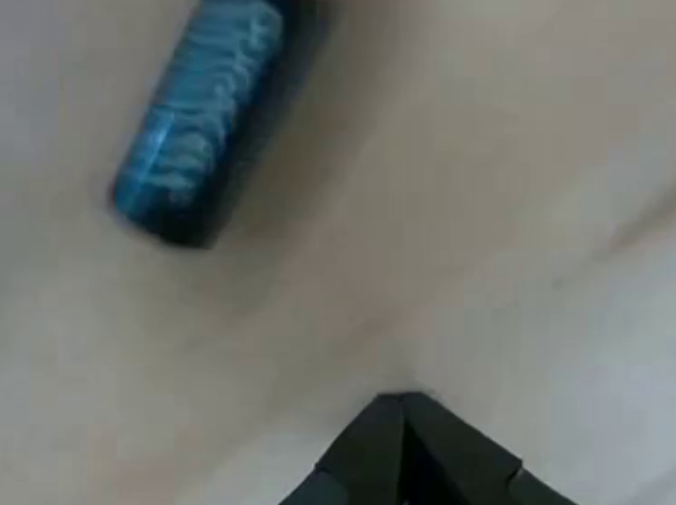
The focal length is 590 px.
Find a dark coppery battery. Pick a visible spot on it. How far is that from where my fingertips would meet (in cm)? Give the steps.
Where the fingertips would meet: at (406, 422), depth ≈ 11.0 cm
Dark coppery battery: at (229, 82), depth ≈ 6.5 cm
Forward = object depth − fingertip depth = 6.5 − 11.0 = -4.5 cm
Right of the fingertips ≈ -2.4 cm
Down from the fingertips ≈ -4.6 cm
Total distance = √(forward² + right² + down²) = √((-4.5)² + (-2.4)² + (-4.6)²) = 6.9 cm
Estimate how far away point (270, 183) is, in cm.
8.1
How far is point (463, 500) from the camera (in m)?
0.068
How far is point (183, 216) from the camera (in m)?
0.070
